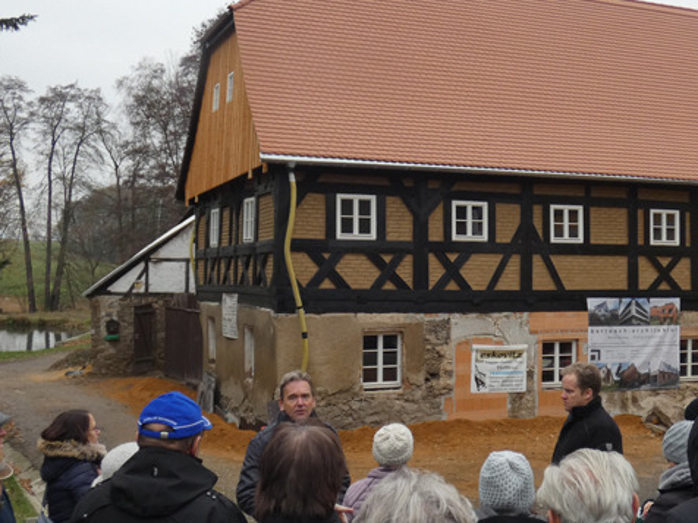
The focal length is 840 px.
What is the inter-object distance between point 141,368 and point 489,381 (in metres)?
12.1

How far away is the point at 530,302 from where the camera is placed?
1533 cm

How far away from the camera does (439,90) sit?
1590 centimetres

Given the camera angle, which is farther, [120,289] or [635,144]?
[120,289]

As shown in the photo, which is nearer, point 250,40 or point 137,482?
point 137,482

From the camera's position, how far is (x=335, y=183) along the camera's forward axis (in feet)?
46.6

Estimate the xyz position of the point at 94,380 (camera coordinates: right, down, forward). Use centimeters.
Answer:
(-679, 319, 2284)

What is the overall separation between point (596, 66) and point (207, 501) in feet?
54.9

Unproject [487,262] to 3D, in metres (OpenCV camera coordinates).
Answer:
(2.53, 0.02, 15.11)

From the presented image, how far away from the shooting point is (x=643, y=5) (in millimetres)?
19980

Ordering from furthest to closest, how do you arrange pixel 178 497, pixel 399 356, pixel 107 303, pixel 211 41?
pixel 107 303 > pixel 211 41 > pixel 399 356 > pixel 178 497

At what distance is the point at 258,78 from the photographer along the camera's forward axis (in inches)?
579

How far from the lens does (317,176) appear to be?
14.1 metres

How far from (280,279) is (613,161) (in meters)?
6.77

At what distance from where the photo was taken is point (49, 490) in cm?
483

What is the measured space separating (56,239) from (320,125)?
41405 millimetres

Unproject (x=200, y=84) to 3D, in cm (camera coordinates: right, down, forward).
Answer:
(-321, -385, 1847)

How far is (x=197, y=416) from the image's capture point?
3298 mm

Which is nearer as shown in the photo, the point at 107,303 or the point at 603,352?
the point at 603,352

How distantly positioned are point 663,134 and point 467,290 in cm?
570

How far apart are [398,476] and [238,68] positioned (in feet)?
46.6

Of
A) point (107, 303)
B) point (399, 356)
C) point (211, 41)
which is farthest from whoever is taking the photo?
point (107, 303)

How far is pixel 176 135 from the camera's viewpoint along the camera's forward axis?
34.9 meters
